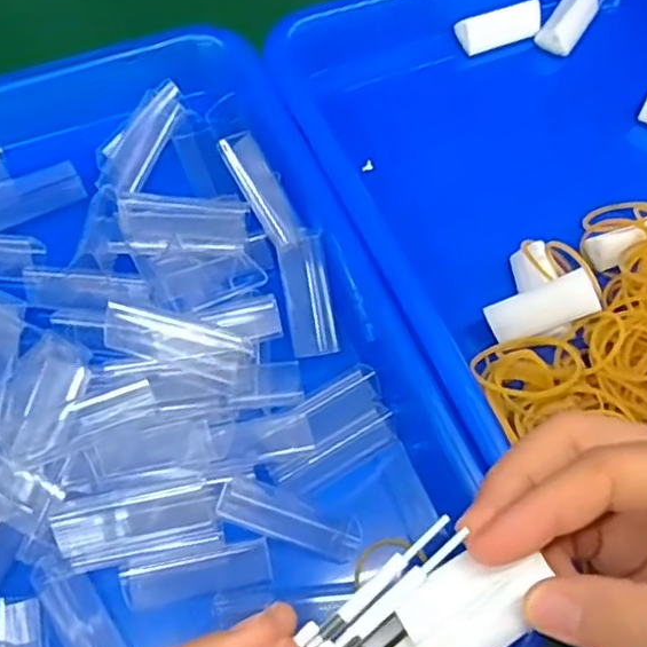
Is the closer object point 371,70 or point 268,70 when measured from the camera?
point 268,70

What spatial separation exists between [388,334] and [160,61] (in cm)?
18.6

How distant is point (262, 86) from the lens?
1.143ft

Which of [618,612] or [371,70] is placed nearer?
[618,612]

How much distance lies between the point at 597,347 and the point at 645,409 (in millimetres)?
31

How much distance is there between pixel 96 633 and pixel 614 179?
13.48 inches

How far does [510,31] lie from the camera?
0.387 metres

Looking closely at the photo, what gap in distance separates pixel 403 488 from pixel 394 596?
99 millimetres

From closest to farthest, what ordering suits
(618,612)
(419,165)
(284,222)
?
(618,612) → (284,222) → (419,165)

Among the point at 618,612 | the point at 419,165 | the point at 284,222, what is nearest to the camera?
the point at 618,612

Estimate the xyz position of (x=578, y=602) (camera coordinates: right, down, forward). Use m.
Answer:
(0.068, 0.074, 0.173)

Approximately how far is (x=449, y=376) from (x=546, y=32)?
22.3 centimetres

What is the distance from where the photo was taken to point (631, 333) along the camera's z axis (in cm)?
28.0

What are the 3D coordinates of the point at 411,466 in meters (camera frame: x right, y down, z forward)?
(0.038, 0.061, 0.285)

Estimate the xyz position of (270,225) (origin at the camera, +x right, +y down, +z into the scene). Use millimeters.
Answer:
(-22, -43, 320)

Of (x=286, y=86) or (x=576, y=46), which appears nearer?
(x=286, y=86)

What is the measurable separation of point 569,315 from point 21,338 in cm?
23.0

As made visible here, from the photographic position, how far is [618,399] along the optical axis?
0.269m

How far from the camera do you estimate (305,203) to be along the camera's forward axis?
0.321 meters

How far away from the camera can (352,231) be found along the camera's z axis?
30.9cm

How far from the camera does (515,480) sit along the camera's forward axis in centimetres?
19.9

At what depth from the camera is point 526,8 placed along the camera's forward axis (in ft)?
1.266

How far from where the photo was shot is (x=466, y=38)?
386mm
